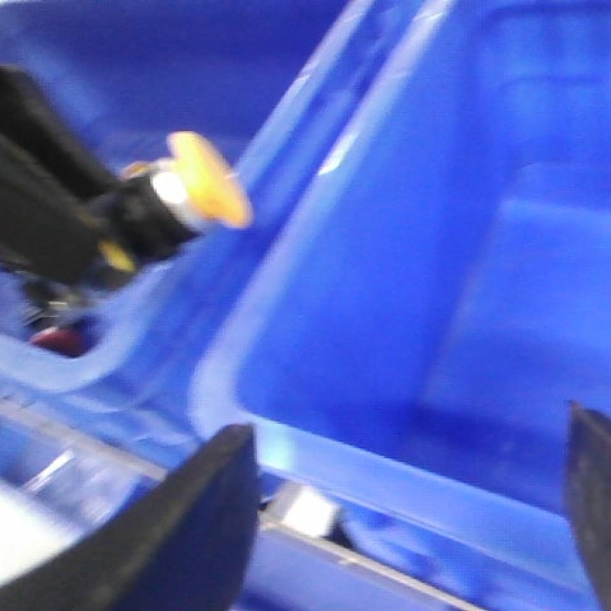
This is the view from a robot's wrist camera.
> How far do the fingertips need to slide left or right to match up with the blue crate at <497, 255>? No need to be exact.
6 cm right.
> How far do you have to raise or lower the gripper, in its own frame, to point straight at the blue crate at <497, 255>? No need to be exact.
6 cm down.
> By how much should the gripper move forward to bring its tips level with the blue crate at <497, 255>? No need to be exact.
32 cm.
